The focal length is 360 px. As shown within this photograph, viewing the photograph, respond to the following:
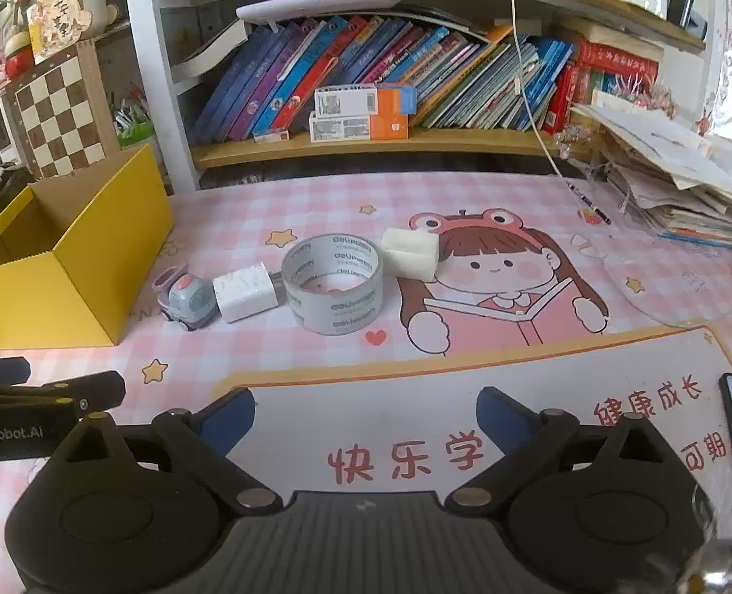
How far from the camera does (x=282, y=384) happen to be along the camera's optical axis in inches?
10.38

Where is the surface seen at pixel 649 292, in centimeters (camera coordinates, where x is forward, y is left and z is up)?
(32.2, -31.9, 0.6)

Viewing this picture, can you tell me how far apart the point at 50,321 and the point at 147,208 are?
173 millimetres

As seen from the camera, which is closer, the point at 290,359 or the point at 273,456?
the point at 273,456

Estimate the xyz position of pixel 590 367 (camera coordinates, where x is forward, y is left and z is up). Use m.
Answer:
(0.261, -0.188, -0.058)

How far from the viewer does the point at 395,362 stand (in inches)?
10.86

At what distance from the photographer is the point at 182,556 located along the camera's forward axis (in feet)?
0.123

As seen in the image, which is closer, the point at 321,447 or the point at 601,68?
the point at 321,447

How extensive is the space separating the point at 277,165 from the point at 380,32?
29.0cm

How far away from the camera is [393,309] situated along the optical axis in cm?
31.7

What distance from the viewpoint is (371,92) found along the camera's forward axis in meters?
0.463

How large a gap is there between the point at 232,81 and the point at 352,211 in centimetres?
31.1

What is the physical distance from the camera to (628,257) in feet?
1.203

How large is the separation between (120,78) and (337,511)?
2.936 ft

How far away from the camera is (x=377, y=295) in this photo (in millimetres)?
297

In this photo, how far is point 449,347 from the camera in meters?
0.285

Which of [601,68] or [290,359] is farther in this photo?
[601,68]
